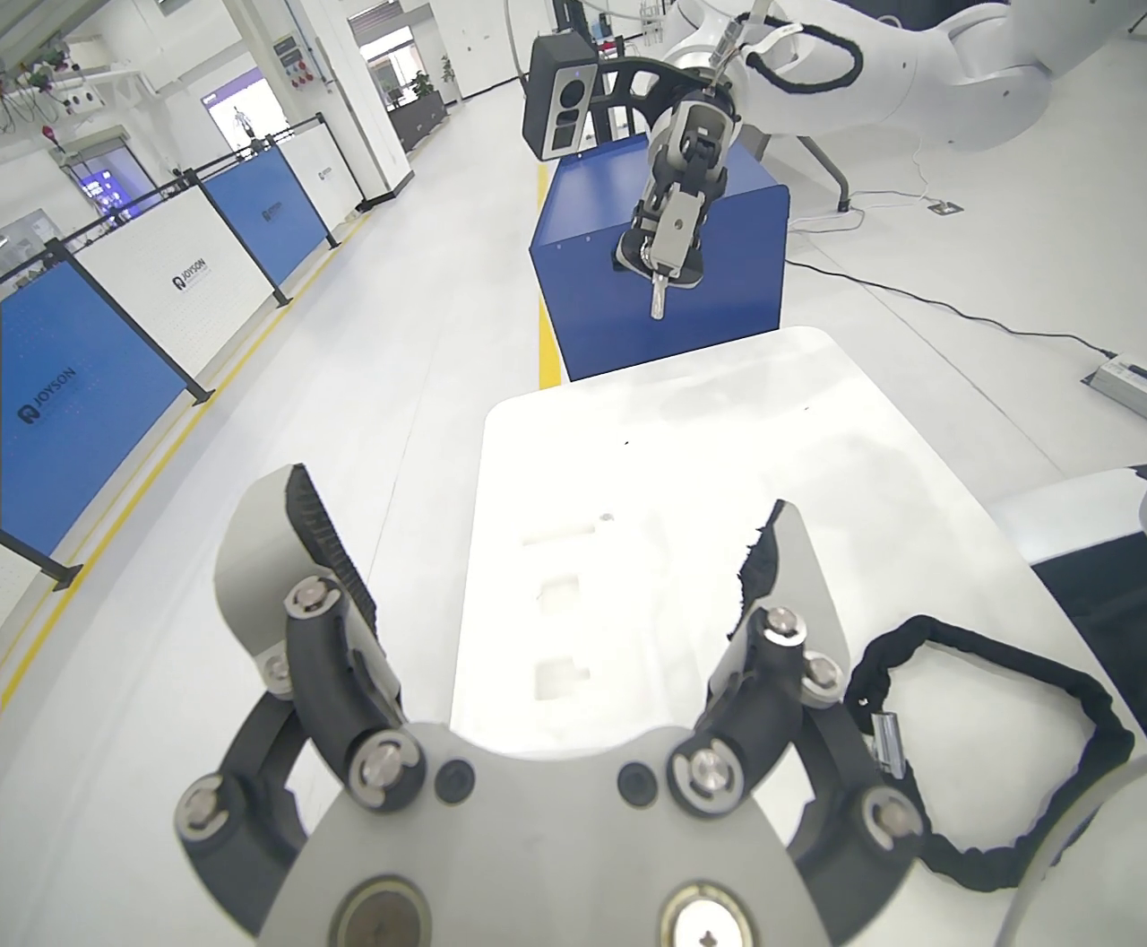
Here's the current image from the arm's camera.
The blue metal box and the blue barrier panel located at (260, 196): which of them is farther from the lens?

The blue barrier panel

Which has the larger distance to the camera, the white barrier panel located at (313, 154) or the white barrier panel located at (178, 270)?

The white barrier panel located at (313, 154)

